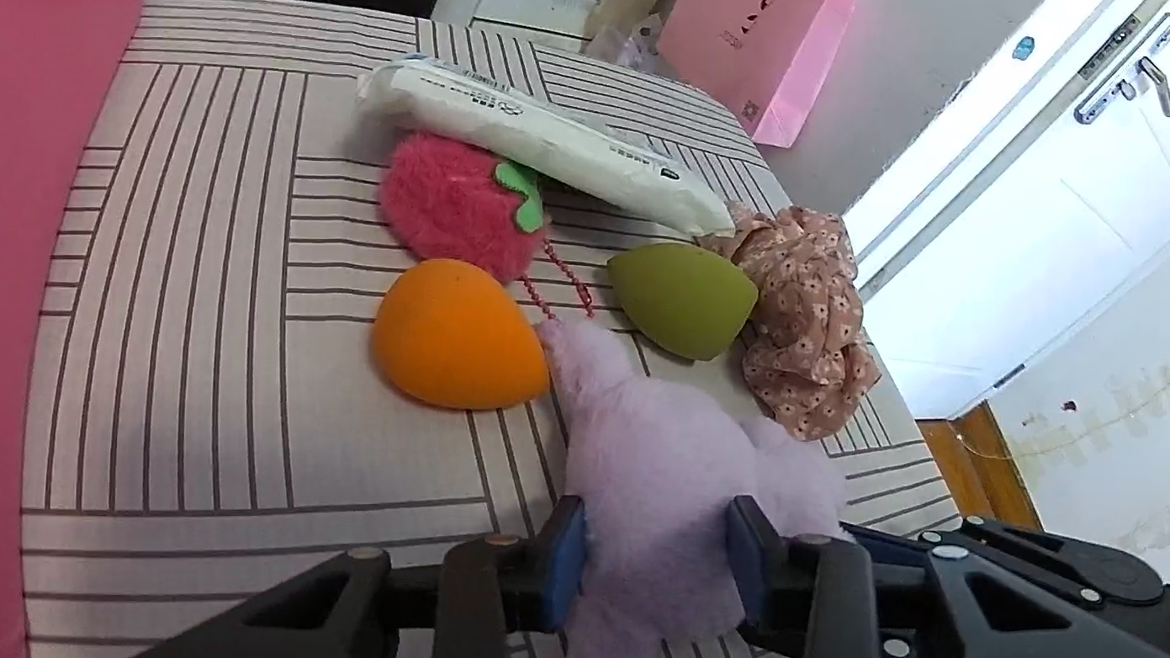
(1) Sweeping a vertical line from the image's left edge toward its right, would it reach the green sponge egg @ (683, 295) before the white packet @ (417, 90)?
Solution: no
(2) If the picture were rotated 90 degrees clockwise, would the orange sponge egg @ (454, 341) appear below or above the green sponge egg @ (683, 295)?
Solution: above
